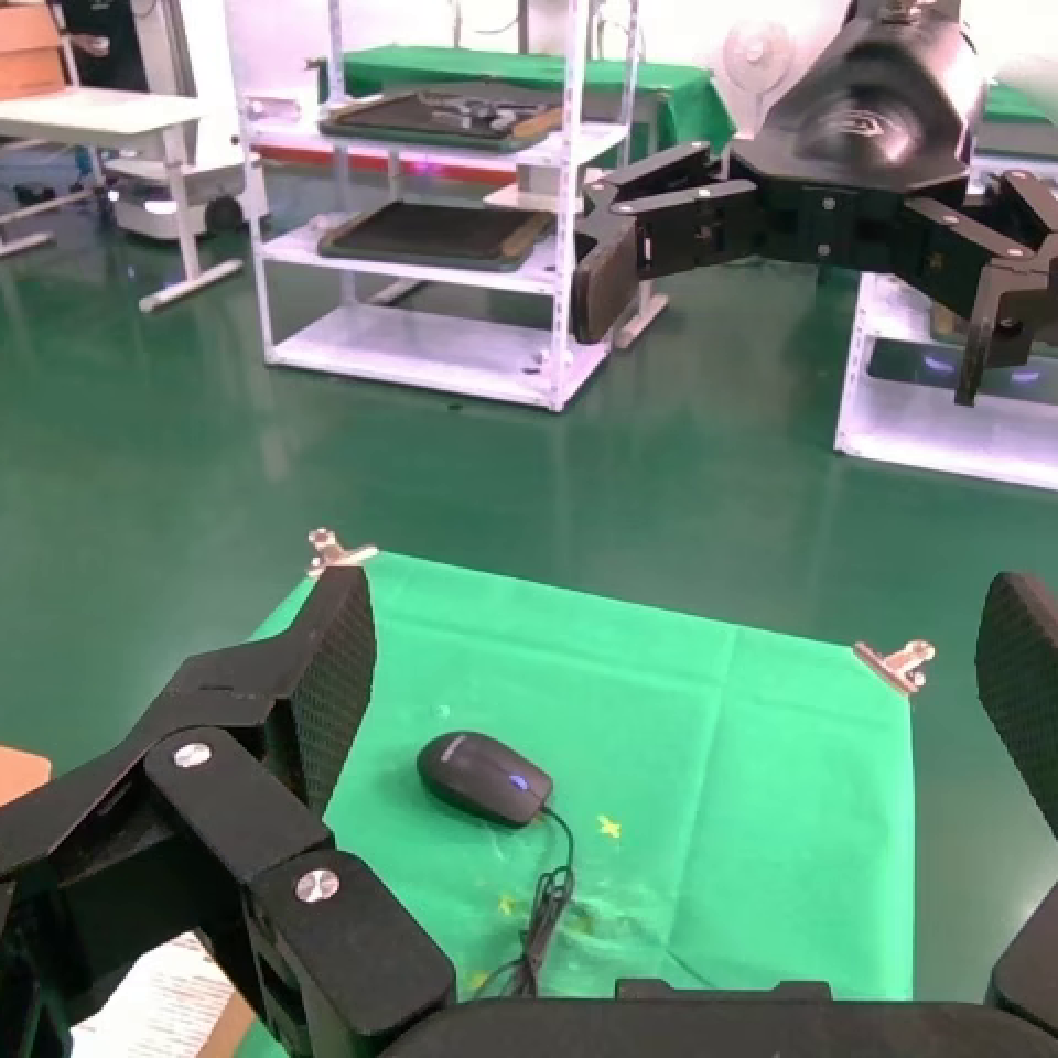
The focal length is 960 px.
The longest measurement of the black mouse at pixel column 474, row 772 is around 9.9 centimeters.
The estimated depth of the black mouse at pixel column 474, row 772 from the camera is 69.5 centimeters.
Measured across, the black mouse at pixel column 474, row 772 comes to 5.3 centimeters.
